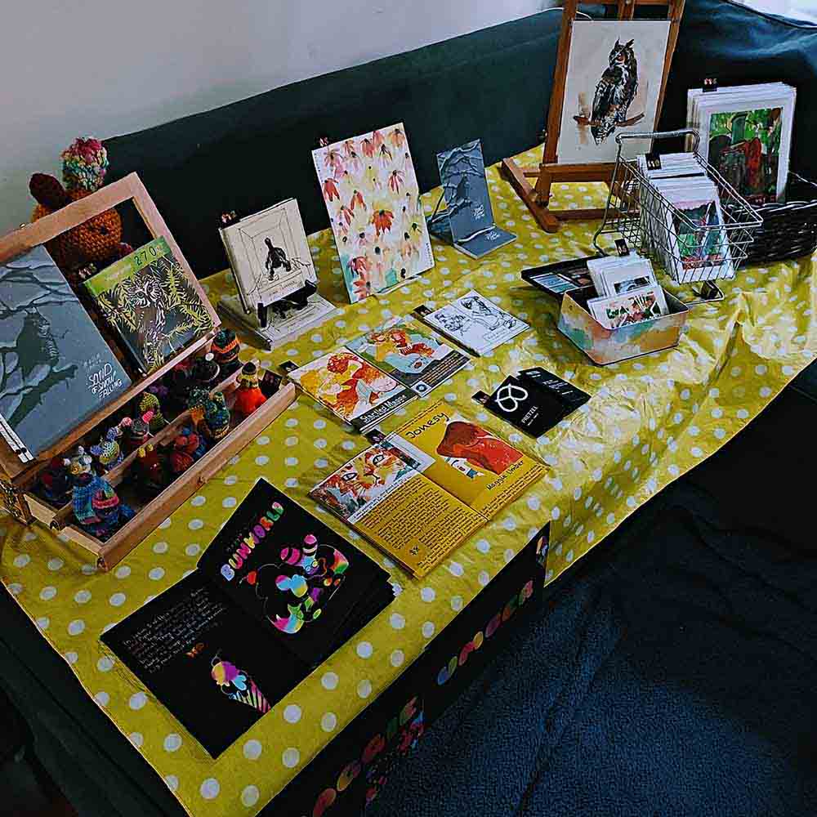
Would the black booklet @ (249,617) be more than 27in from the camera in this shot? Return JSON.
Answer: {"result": true}
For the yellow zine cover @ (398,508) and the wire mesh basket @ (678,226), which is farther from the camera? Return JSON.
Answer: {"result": "wire mesh basket"}
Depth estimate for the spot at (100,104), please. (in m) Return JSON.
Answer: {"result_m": 1.641}
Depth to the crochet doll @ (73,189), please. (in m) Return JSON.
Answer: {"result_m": 1.431}
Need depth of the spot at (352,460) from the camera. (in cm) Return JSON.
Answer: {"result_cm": 151.9}
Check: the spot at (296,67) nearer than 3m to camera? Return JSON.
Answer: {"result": true}
